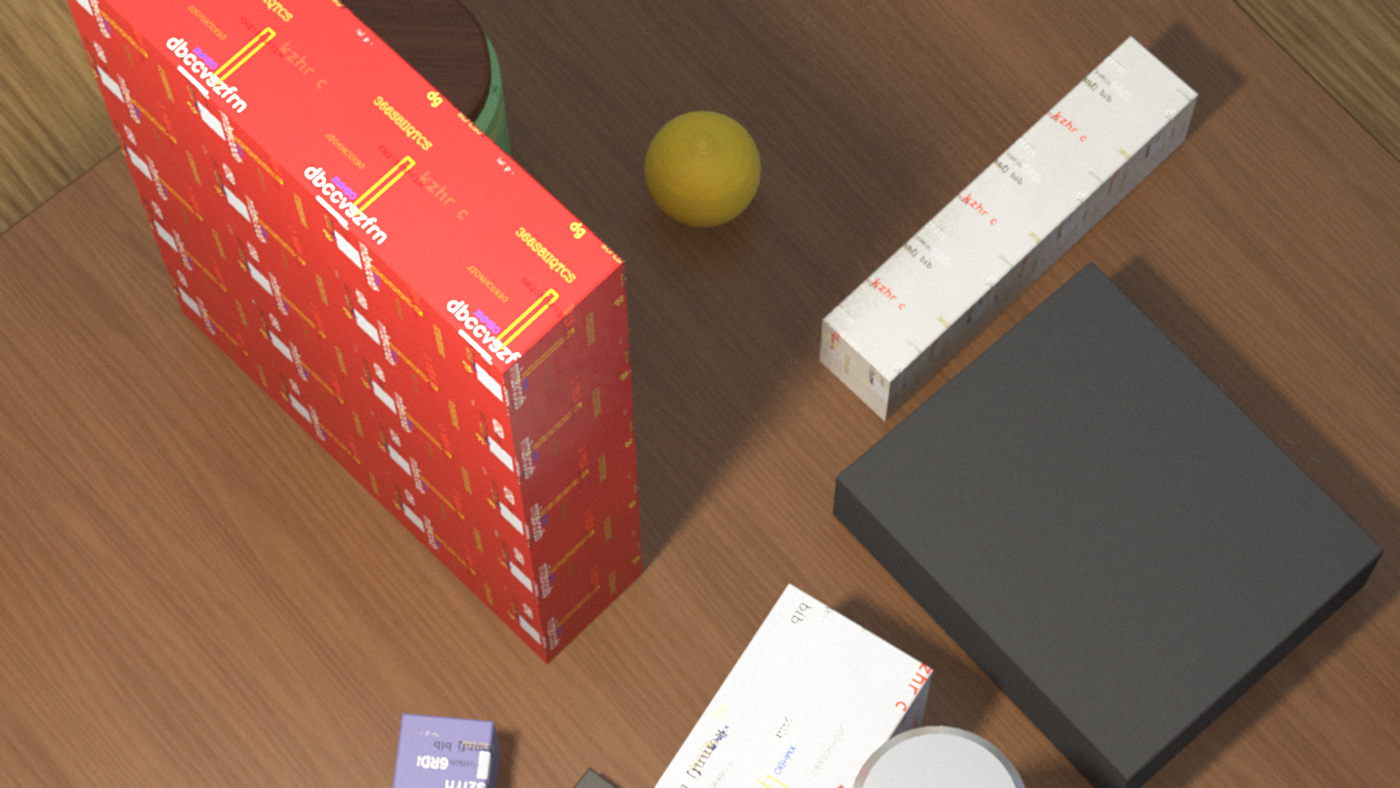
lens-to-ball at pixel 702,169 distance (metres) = 1.42
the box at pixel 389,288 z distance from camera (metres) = 1.13
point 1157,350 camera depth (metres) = 1.39
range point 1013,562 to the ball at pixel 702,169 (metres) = 0.21
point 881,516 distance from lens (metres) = 1.37
